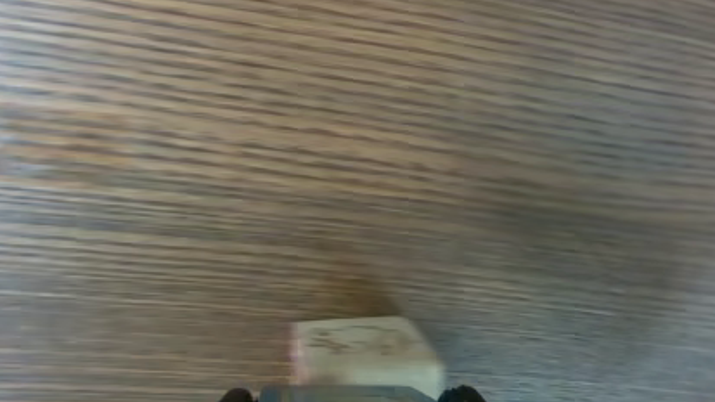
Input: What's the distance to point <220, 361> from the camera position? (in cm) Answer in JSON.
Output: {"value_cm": 14.3}
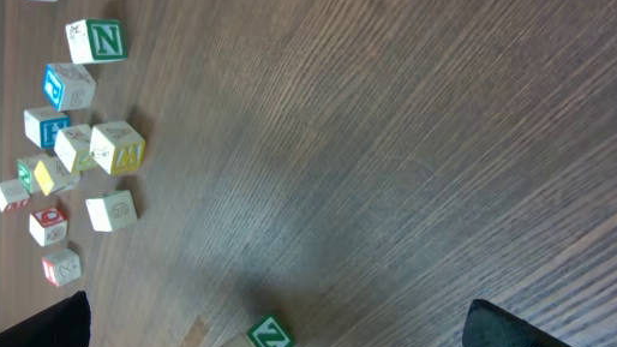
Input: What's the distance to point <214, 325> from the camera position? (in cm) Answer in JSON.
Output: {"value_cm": 32.9}
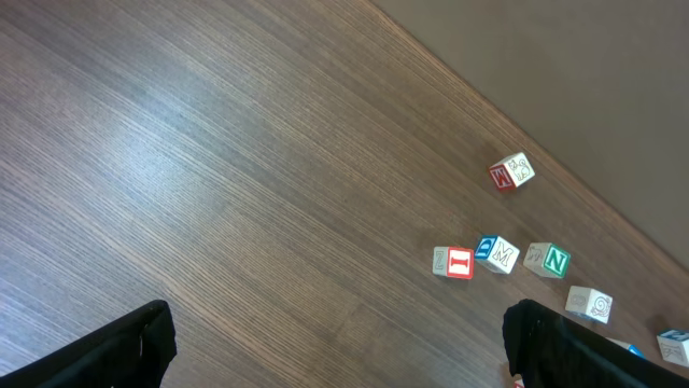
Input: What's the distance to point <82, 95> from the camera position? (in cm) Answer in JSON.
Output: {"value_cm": 32.8}
